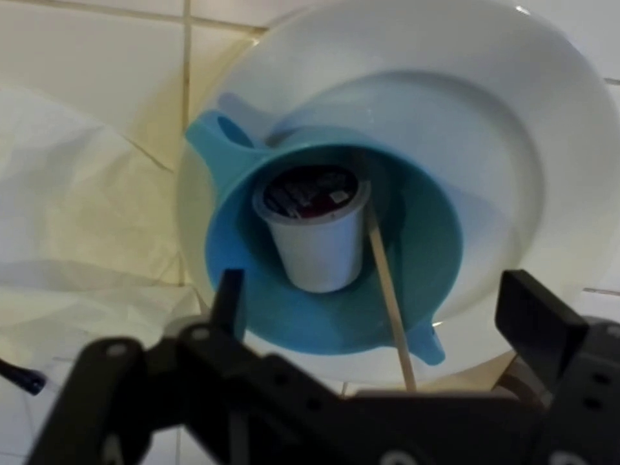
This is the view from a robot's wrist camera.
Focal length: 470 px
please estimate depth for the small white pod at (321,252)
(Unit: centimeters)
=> 19.5 cm
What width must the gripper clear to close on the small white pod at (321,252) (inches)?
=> 1.7 in
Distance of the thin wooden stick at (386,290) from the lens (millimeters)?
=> 197 mm
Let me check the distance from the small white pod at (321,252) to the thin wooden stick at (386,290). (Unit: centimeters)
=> 3.2 cm
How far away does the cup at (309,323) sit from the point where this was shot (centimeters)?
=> 20.9 cm
